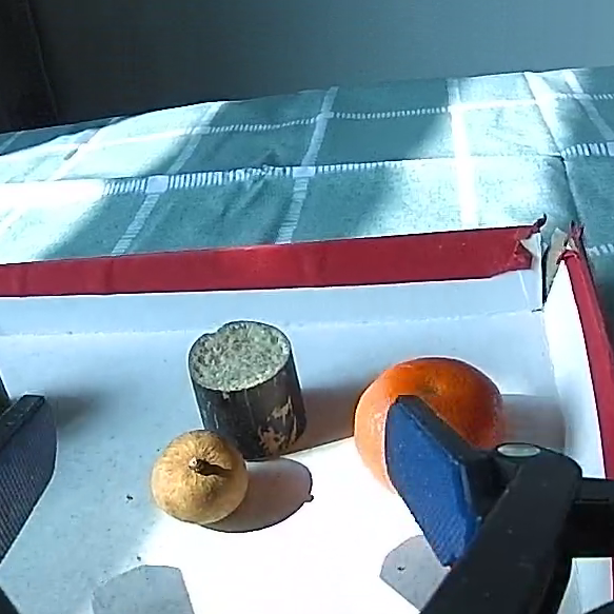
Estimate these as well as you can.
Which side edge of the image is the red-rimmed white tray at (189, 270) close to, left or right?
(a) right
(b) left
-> b
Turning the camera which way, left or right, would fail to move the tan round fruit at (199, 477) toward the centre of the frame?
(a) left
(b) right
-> b
